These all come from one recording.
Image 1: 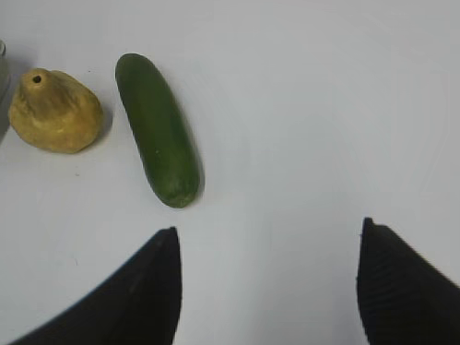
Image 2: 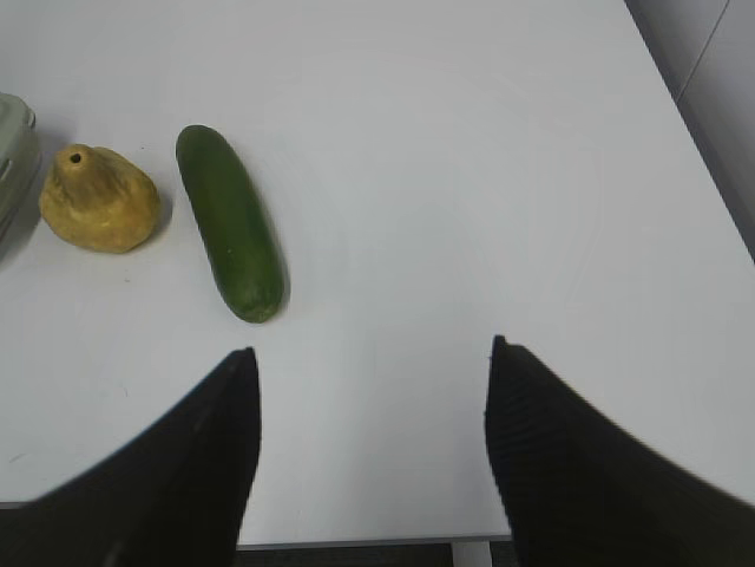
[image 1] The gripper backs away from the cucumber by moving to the right.
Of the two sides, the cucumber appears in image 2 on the left.
